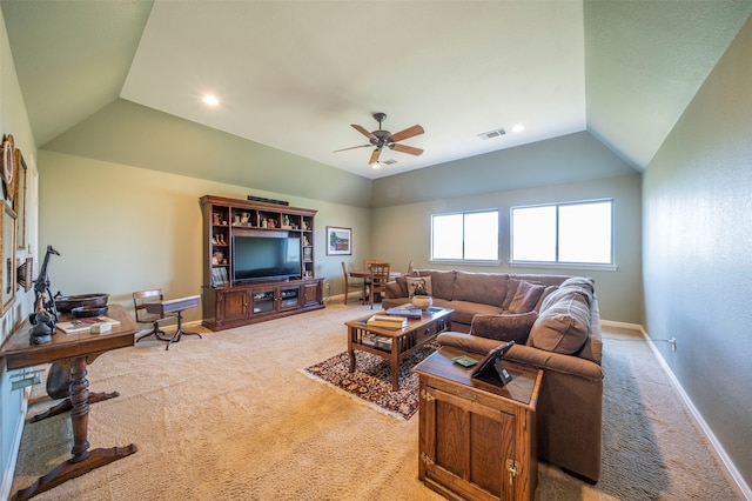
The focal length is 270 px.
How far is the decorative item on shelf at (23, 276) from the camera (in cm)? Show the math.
Endpoints: (25, 258), (25, 292)
Real size ≈ 26.1 cm
Apparent size = 292 - 258 = 34 px
Distance = focal length * real size / apparent size = 270 * 26.1 / 34 = 207.3 cm
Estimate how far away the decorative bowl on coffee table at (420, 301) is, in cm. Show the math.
Endpoints: (411, 302), (432, 302)
Real size ≈ 26.7 cm
Apparent size = 432 - 411 = 21 px
Distance = focal length * real size / apparent size = 270 * 26.7 / 21 = 343.3 cm
